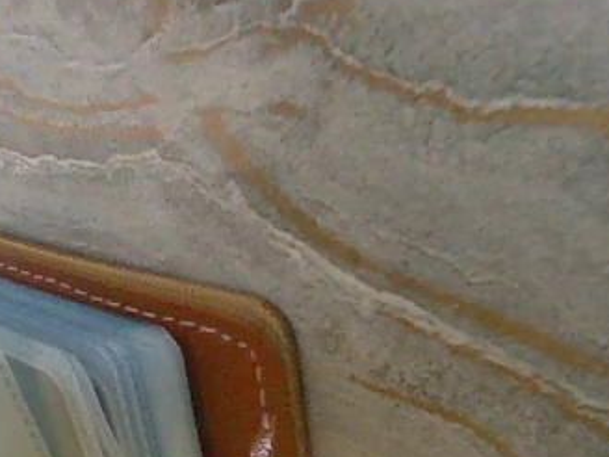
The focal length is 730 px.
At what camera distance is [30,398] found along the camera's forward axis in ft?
0.280

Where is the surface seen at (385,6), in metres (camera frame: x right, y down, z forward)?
(0.006, -0.016, 0.056)

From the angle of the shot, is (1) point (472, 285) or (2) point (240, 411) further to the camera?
(2) point (240, 411)

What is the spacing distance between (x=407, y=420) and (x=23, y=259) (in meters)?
0.059

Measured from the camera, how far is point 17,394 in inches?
3.41

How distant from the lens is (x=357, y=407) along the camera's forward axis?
7.3 centimetres

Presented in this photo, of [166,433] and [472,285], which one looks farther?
[166,433]

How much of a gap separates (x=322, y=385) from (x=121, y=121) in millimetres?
35

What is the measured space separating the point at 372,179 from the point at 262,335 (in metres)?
0.023

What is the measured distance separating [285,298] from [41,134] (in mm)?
38

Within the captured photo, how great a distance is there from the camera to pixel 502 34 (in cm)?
5.2

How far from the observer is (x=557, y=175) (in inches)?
2.08

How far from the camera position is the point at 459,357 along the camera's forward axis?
6.4cm

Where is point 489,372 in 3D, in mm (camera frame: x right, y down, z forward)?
(16, 12, 62)

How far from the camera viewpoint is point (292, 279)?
72 mm

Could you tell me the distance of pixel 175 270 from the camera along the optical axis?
0.271ft

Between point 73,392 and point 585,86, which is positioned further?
point 73,392

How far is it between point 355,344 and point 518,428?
0.017 metres

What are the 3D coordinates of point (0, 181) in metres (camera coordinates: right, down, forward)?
(-0.042, -0.006, 0.098)

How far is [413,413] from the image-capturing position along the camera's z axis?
2.71 inches
